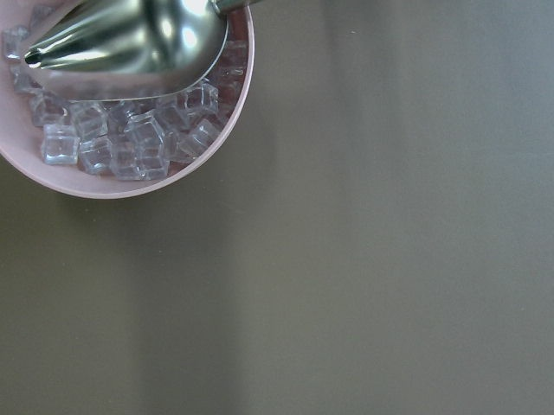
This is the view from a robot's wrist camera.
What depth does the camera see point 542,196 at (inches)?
13.7

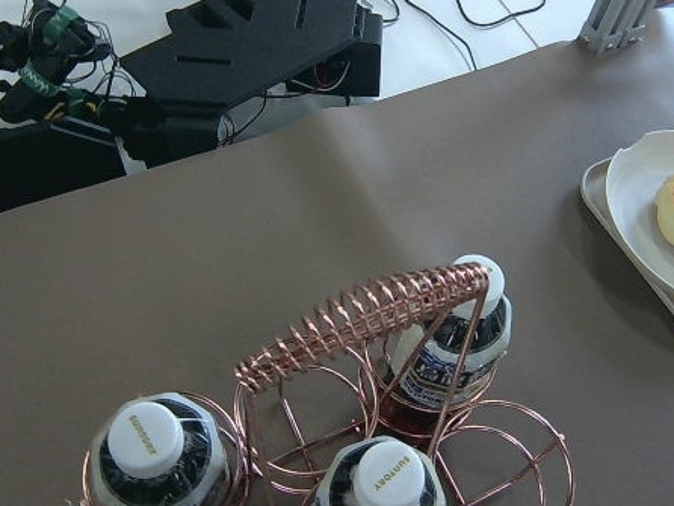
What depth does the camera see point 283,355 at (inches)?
9.5

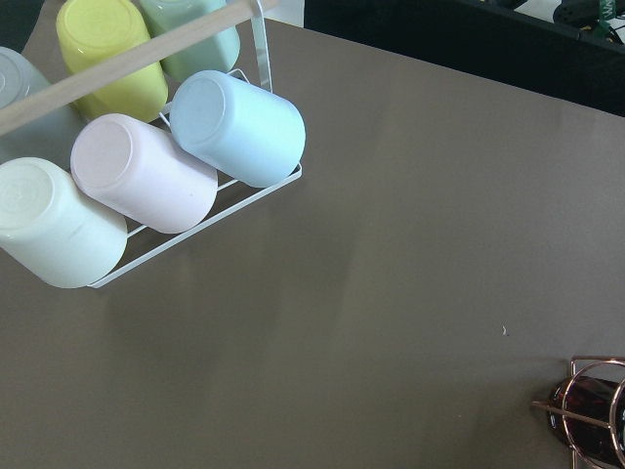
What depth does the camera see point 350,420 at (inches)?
15.9

